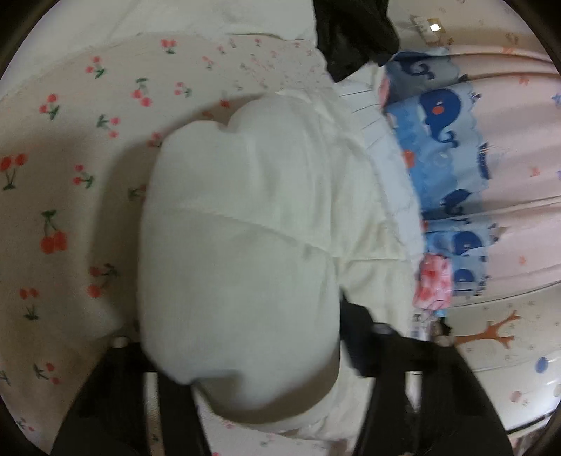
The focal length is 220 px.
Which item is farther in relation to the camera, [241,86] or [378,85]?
[378,85]

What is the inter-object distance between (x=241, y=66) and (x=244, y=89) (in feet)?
0.082

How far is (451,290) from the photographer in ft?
2.879

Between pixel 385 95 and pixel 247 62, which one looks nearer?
pixel 247 62

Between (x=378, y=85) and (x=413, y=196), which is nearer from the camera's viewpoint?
(x=378, y=85)

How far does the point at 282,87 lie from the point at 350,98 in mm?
393

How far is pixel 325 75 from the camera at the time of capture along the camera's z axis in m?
0.359

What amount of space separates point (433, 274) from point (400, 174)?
0.469 m

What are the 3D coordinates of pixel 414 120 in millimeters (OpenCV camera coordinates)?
(565, -474, 682)

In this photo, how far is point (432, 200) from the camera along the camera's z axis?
34.55 inches

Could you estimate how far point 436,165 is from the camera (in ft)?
2.492

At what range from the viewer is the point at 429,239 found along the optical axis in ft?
2.903

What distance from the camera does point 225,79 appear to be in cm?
12.0

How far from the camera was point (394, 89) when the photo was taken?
0.677m

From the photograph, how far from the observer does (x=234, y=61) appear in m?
0.127

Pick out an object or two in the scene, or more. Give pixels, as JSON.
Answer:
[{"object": "cherry-print sheet", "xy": [59, 147]}]

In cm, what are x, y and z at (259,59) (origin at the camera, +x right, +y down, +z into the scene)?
(-1.9, -16.7, 15.7)

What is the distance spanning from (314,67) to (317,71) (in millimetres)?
11
